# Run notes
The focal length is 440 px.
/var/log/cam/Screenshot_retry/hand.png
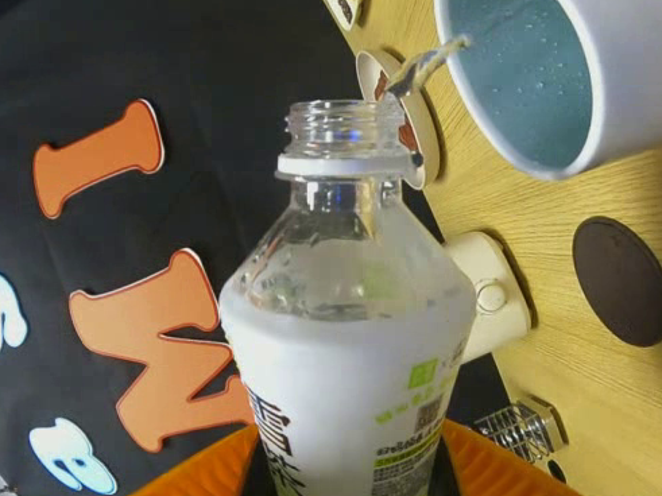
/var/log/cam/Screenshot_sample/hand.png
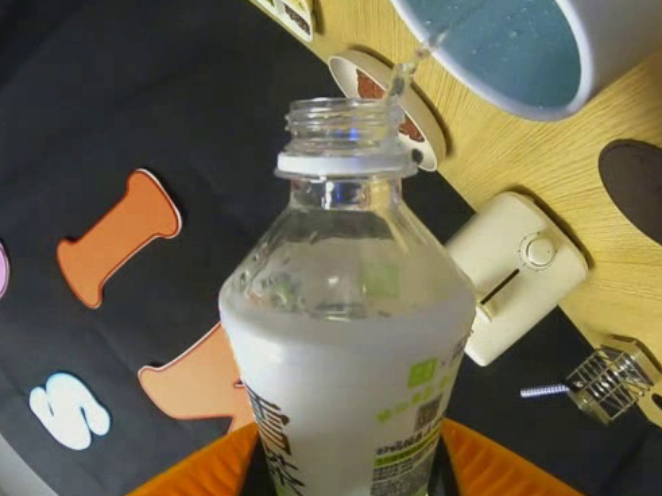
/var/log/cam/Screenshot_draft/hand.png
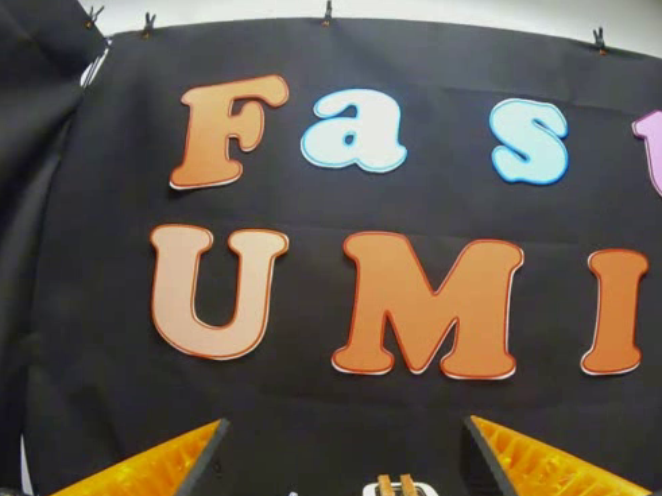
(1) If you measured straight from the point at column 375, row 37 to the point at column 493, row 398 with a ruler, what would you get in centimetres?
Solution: 97.1
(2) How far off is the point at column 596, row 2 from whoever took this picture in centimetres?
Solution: 143.2
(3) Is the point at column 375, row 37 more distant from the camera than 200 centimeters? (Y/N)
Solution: N.
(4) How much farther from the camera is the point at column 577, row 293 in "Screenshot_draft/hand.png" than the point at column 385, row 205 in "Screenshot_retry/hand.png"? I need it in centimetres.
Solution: 64.6
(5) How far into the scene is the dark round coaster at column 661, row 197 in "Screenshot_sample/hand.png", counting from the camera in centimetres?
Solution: 22.2
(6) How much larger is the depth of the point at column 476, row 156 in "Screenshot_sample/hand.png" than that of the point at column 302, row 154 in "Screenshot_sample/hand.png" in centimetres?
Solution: 31.6
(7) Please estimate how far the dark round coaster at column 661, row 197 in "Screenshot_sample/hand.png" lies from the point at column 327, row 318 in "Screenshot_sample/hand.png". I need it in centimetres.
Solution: 25.7
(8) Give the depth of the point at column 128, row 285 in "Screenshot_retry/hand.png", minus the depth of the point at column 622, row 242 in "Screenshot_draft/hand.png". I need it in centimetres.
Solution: -13.2
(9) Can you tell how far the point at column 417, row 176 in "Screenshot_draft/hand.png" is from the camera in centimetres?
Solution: 82.6
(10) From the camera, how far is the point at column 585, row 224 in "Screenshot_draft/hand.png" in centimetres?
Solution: 78.2
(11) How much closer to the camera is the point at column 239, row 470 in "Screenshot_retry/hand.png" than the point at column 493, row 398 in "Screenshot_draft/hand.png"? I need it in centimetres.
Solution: 58.2
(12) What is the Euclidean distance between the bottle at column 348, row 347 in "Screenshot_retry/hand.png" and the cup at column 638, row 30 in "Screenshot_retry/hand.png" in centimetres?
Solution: 10.1
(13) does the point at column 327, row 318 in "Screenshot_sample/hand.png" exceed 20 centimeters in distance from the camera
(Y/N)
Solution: N.
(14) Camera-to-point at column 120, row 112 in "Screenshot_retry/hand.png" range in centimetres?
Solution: 65.8
